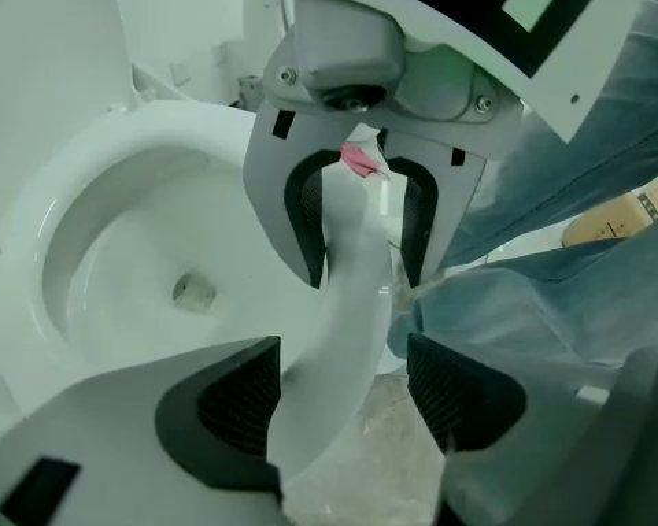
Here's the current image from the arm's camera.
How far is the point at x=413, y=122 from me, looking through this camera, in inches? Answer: 3.0in
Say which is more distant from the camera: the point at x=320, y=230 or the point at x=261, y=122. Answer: the point at x=320, y=230
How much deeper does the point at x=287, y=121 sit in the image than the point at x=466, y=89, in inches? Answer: 1.3in
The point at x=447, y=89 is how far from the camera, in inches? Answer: 2.4in
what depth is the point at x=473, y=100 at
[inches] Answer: 2.4in
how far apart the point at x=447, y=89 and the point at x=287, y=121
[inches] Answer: 3.1in
